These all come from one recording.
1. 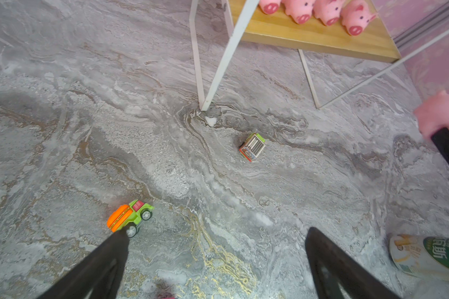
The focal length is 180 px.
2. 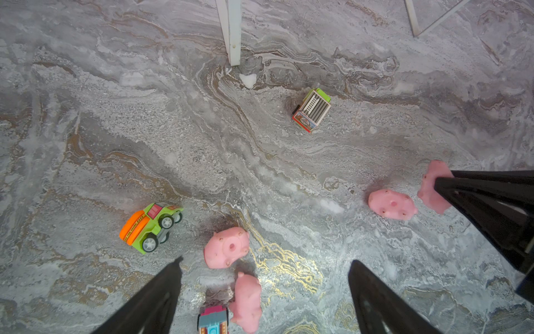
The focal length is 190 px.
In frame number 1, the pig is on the right.
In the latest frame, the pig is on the right.
